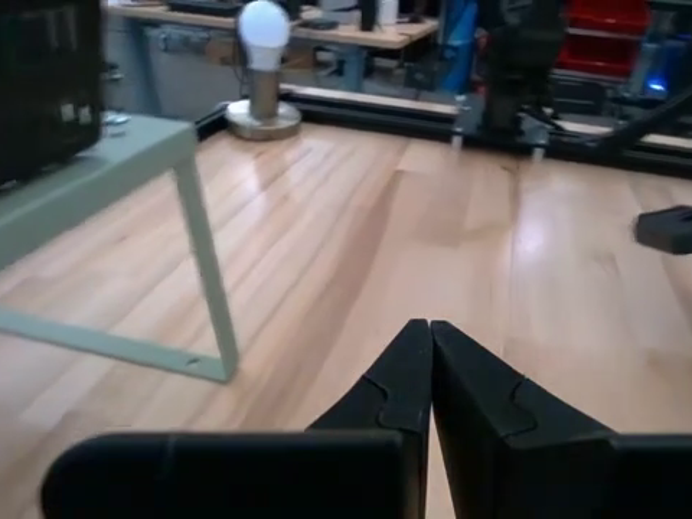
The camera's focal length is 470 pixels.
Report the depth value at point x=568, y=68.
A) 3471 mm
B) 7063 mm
A
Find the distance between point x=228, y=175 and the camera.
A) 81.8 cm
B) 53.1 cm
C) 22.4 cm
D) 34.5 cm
B
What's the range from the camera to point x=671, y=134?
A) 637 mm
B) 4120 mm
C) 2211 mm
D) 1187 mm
A
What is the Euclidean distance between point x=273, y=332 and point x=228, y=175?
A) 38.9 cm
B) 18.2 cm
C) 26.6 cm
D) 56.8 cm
C
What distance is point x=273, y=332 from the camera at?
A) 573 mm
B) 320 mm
B
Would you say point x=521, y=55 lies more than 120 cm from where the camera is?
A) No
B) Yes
A
